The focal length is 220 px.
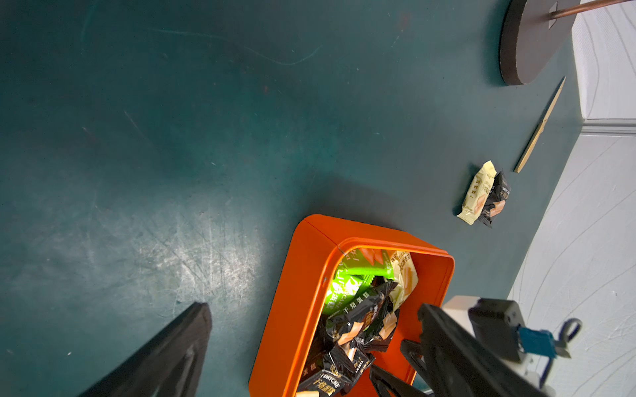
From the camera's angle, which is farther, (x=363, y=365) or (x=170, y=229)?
(x=363, y=365)

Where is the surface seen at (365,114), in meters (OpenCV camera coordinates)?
(0.046, -0.067, 0.203)

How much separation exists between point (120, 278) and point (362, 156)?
0.657 feet

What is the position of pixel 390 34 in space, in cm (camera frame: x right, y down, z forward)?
(6.7, -13.2, 19.8)

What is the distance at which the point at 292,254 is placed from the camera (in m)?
0.19

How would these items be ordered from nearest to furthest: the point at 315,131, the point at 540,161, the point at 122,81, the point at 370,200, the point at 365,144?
the point at 122,81
the point at 315,131
the point at 365,144
the point at 370,200
the point at 540,161

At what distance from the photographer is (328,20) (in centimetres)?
16.5

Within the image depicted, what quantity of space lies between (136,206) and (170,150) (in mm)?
37

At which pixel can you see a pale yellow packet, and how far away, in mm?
[477,193], 330 mm

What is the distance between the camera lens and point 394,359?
0.915 feet

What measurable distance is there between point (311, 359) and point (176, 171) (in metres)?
0.18

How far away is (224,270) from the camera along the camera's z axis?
0.17m

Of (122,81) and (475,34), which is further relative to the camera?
(475,34)

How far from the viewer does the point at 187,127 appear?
136mm

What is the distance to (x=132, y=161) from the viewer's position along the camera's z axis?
0.415ft

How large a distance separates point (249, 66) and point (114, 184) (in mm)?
103

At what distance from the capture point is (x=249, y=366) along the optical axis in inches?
8.04

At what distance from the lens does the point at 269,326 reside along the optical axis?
0.20 meters
